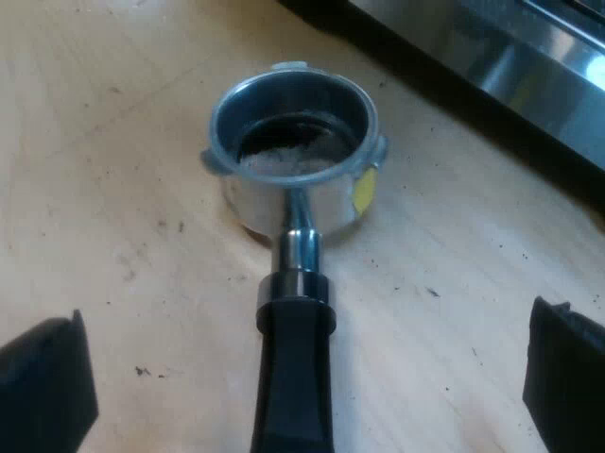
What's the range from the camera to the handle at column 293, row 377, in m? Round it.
0.16 meters
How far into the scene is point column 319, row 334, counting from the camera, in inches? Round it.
7 inches
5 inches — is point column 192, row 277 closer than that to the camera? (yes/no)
No
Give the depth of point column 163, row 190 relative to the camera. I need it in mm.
227 millimeters
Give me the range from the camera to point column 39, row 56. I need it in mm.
260 millimeters
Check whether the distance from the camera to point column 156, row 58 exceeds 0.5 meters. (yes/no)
No
